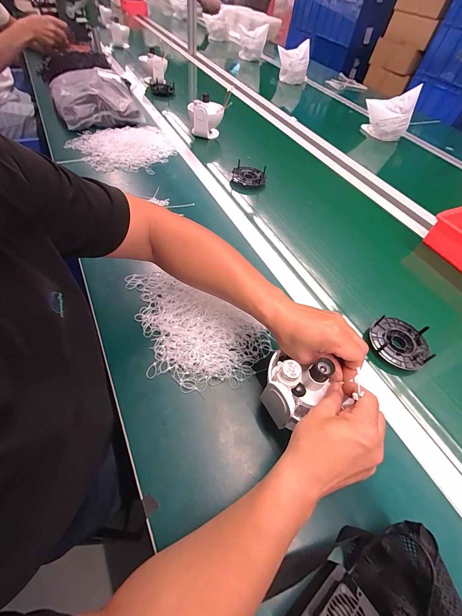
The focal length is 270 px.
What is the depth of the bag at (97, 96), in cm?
88.5
